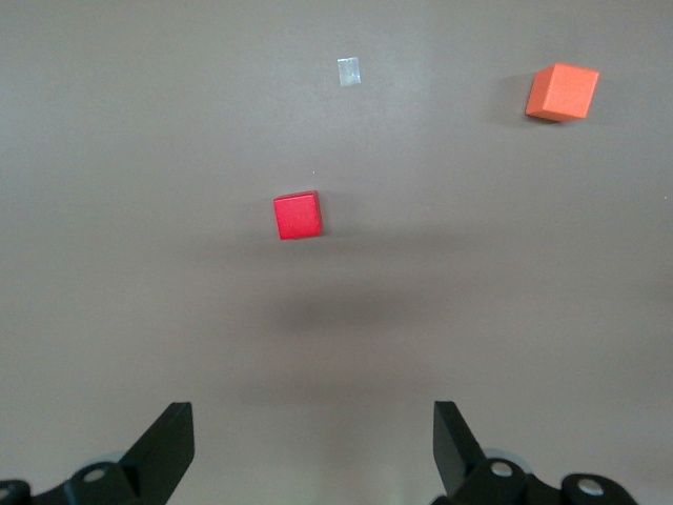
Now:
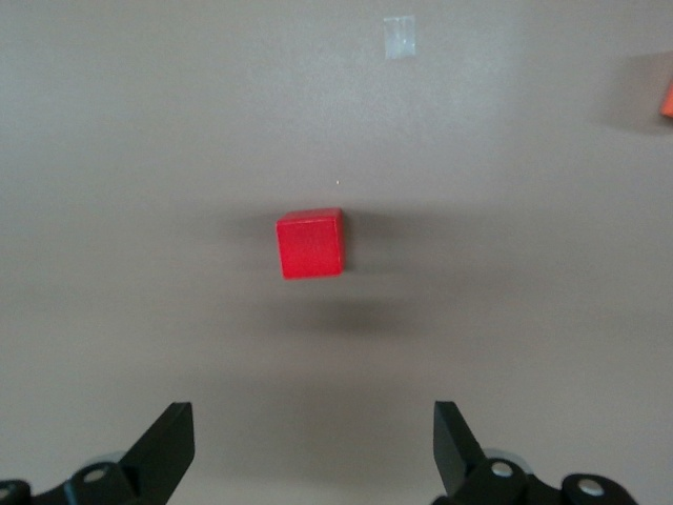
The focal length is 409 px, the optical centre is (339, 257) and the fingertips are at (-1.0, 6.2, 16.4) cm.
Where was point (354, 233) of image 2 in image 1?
[327, 207]
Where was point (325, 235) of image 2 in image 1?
[307, 206]
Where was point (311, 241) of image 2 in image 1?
[298, 211]
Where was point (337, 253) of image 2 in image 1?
[316, 219]
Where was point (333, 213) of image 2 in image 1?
[312, 192]
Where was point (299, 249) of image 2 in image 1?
[289, 218]
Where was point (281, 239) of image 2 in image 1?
[277, 211]
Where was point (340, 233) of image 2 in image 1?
[317, 205]
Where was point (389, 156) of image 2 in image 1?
[348, 152]
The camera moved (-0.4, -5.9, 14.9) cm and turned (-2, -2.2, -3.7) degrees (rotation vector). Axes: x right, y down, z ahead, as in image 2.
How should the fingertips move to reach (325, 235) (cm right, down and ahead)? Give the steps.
Same point in image 1: (307, 206)
Lens distortion: small
Corrected for the turn = (307, 206) rotated by (2, 2.2, 3.7) degrees = (326, 190)
Parallax in y = 190 - 235 = -45 px
Pixels from centre = 190 - 257 = -67 px
Depth = (focal length * move down - pixels from centre * move ahead) / parallax = (409 * (-5.9) - (-67) * 14.9) / (-45) = (-2413.1 - (-998.3)) / (-45) = -1414.8 / (-45) = 31.4 cm
Right of the camera = (x - centre x) * depth / focal length = (325 - 339) * 31.4 / 409 = -1.1 cm
Down from the camera = (y - centre y) * depth / focal length = (235 - 257) * 31.4 / 409 = -1.7 cm
From the fingertips = (right, down, depth) - fingertips = (-1.1, -1.7, 31.4) - (-1.0, 6.2, 16.4) = (-0.1, -7.9, 15.0) cm
Between the fingers? no
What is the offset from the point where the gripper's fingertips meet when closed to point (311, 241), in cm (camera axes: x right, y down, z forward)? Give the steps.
Same point in image 1: (298, 211)
Lens distortion: small
Corrected for the turn = (298, 211) rotated by (2, 2.2, 3.7) degrees = (317, 195)
Parallax in y = 195 - 241 = -46 px
Pixels from centre = 195 - 257 = -62 px
Depth = (focal length * move down - pixels from centre * move ahead) / parallax = (409 * (-5.9) - (-62) * 14.9) / (-46) = (-2413.1 - (-923.8)) / (-46) = -1489.3 / (-46) = 32.4 cm
Right of the camera = (x - centre x) * depth / focal length = (311 - 339) * 32.4 / 409 = -2.2 cm
Down from the camera = (y - centre y) * depth / focal length = (241 - 257) * 32.4 / 409 = -1.3 cm
From the fingertips = (right, down, depth) - fingertips = (-2.2, -1.3, 32.4) - (-1.0, 6.2, 16.4) = (-1.2, -7.5, 16.0) cm
Between the fingers? no
